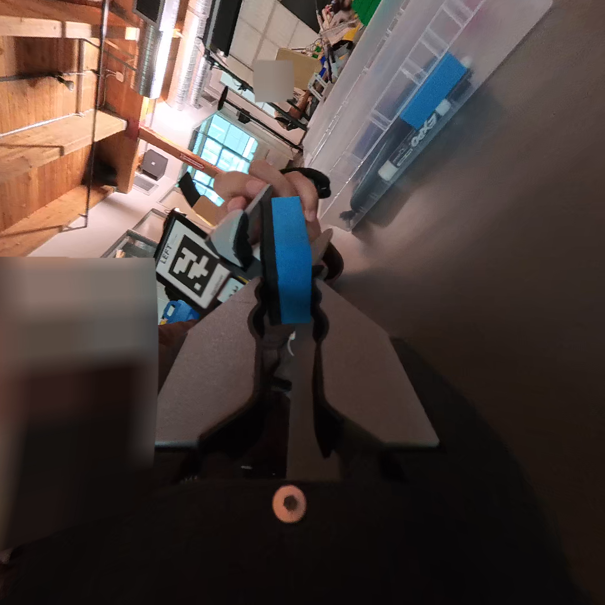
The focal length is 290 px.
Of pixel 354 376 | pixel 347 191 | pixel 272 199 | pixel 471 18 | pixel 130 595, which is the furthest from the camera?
pixel 347 191

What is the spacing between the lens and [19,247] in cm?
351.4

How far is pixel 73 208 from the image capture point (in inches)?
171.20

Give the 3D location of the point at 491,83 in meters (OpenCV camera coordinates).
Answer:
(0.174, -0.202, 0.277)

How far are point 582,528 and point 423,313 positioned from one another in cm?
13.9

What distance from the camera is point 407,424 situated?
0.224ft

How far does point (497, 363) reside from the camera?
161 mm

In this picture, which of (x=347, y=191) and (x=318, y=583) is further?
(x=347, y=191)

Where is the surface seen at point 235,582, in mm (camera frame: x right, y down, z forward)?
(-10, 40, 40)

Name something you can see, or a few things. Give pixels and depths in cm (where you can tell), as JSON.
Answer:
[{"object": "printed marker sign", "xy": [191, 266], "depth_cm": 92.1}, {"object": "clear plastic bin", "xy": [409, 57]}]

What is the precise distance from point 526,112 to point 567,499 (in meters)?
0.251

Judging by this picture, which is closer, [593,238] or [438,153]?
[593,238]

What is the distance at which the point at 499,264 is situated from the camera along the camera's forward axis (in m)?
0.187

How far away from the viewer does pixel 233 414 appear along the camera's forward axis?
6.8cm

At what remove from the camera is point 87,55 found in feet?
11.885

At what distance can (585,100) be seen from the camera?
0.185 m

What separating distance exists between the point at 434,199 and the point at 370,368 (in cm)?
24.8

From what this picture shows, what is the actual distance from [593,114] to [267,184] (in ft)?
0.660
